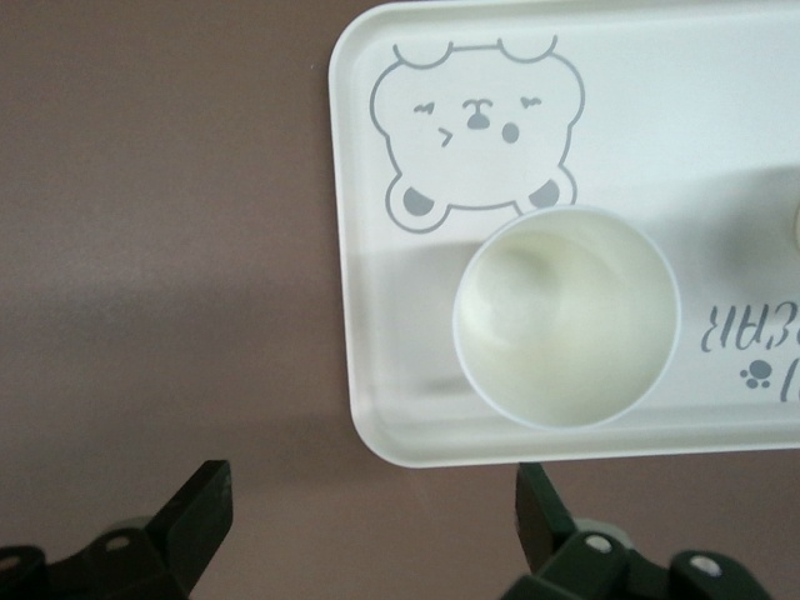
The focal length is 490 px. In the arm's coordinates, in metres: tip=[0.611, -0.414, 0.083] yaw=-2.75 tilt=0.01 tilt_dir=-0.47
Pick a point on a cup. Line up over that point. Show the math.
Cup: at (565, 316)
Where the gripper would land: (385, 414)
Gap right in the picture ≈ 0.091 m
Gap up in the picture ≈ 0.048 m
Picture right, in the arm's axes = (cos(yaw), sin(yaw)) = (cos(-2.75), sin(-2.75)) = (-0.924, -0.382)
Picture up, in the arm's axes = (-sin(yaw), cos(yaw)) = (0.382, -0.924)
Move = gap right * picture right + gap up * picture up = 0.091 * (-0.924, -0.382) + 0.048 * (0.382, -0.924) = (-0.066, -0.079) m
New position = tip + move = (0.611, -0.414) + (-0.066, -0.079) = (0.545, -0.493) m
Distance to move = sqrt((-0.066)^2 + (-0.079)^2) = 0.103 m
Lined up before the move (within 0.02 m)? 0.103 >= 0.02, so no
